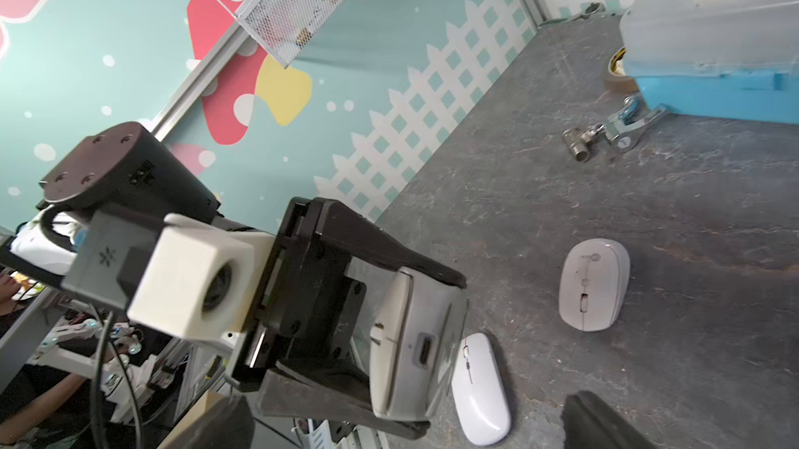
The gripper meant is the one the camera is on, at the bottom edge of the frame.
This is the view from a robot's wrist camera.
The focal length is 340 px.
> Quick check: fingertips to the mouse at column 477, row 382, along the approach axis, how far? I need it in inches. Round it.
8 in ahead.
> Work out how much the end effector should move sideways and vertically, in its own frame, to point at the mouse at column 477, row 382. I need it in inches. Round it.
Go 3 in right and 9 in down.
